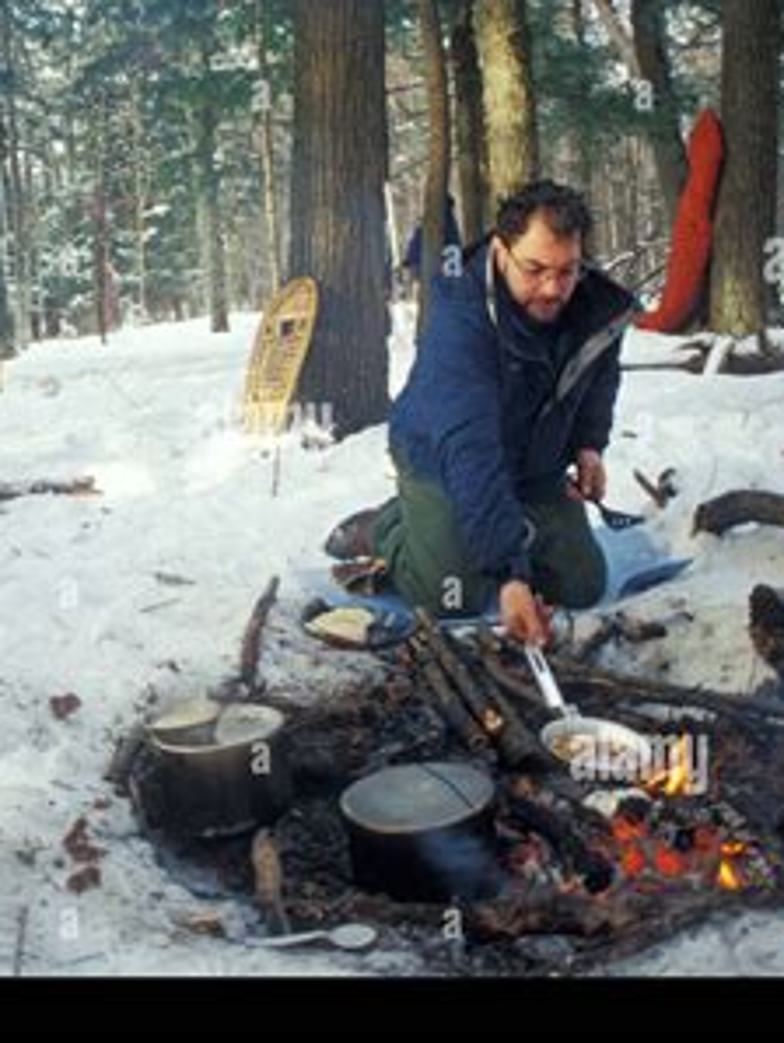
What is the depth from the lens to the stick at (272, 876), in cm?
322.4
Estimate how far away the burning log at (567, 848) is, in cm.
328.8
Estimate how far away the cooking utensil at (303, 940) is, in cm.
292.6
